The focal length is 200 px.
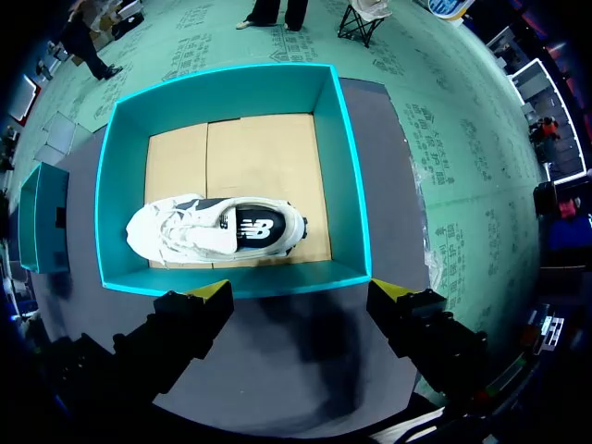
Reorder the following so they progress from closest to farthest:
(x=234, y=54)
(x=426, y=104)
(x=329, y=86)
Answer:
(x=329, y=86)
(x=234, y=54)
(x=426, y=104)

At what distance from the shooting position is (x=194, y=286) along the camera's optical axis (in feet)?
0.67

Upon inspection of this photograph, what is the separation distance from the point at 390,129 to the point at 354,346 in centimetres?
48.7

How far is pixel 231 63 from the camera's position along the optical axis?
1.20 m

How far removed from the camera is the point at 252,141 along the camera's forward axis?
339 mm

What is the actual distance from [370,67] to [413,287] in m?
1.83

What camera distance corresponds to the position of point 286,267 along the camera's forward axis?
0.966 feet

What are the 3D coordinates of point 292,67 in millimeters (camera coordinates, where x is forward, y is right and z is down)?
(228, -11, -210)

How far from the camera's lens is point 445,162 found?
4.380ft

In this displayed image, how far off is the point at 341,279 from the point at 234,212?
0.501 feet

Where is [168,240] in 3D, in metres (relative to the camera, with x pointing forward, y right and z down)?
(0.216, -0.173, 0.037)

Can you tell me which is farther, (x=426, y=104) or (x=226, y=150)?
(x=426, y=104)

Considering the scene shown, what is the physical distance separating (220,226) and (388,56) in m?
2.29

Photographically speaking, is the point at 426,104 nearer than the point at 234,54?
No

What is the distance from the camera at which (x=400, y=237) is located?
1.208 feet

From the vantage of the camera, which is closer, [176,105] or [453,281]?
[176,105]

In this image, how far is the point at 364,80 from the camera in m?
1.32

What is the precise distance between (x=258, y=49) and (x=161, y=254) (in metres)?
1.81

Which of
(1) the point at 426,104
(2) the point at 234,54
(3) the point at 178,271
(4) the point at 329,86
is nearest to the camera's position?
(4) the point at 329,86

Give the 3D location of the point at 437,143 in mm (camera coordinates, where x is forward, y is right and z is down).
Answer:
(1344, 1207, -609)

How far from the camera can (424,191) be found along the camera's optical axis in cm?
125.6

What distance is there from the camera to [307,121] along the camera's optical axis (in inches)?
14.06

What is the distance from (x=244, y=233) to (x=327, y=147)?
0.18 metres
